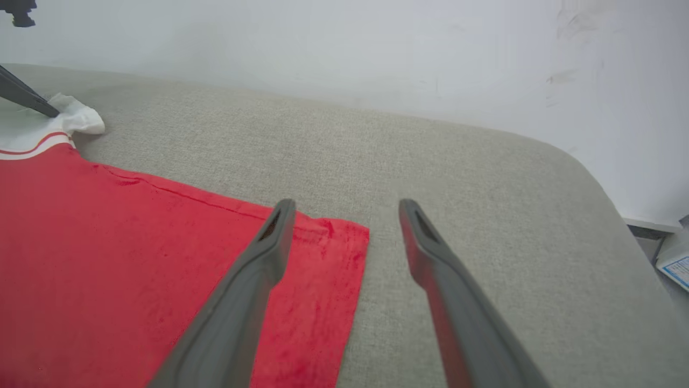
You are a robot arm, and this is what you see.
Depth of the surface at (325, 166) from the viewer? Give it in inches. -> 10.4 inches
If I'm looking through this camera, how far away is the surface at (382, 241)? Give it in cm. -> 21.2 centimetres
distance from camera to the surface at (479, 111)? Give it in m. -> 0.509 metres
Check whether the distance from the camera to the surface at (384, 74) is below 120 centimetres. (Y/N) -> Y
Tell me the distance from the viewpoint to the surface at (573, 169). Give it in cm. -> 31.9 centimetres
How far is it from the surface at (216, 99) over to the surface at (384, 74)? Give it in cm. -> 30.1 centimetres
